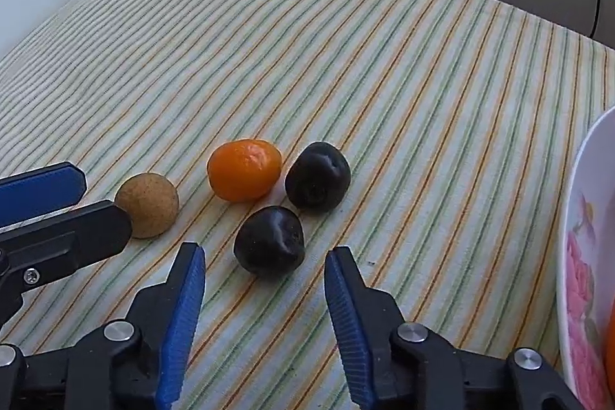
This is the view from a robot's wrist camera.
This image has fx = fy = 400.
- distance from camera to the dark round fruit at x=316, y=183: 13.8cm
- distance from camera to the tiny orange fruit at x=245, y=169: 14.8cm
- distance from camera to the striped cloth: 16.5cm
